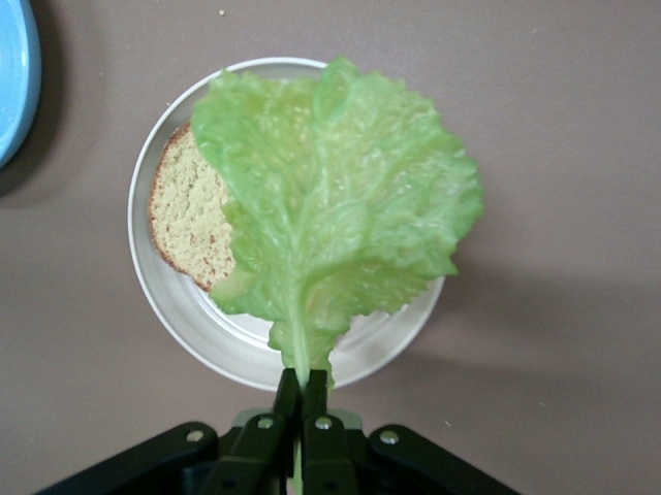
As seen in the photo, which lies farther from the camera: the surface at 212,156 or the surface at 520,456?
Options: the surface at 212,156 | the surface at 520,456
the surface at 520,456

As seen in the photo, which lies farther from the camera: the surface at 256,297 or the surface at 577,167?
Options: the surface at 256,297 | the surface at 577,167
the surface at 577,167

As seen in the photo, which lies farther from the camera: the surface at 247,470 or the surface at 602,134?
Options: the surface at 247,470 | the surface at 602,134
the surface at 602,134

